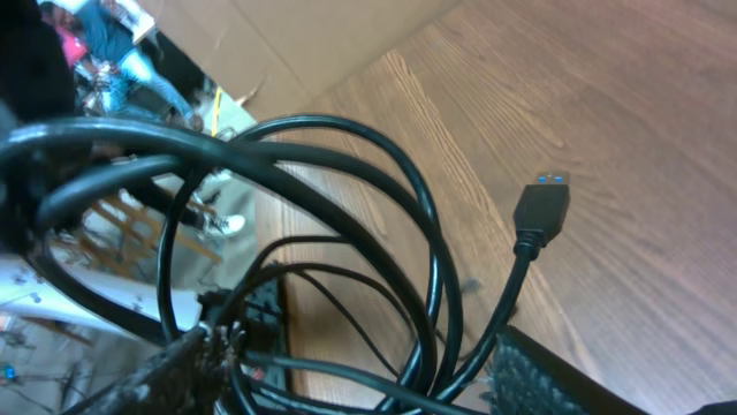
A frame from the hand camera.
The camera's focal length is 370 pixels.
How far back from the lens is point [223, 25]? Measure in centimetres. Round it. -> about 76 cm
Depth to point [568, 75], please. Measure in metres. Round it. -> about 0.57 m
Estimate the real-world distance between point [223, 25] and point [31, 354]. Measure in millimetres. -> about 2580 mm
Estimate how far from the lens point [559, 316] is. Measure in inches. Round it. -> about 16 in
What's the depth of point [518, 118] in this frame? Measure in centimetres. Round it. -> about 58 cm
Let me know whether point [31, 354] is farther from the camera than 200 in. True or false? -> false
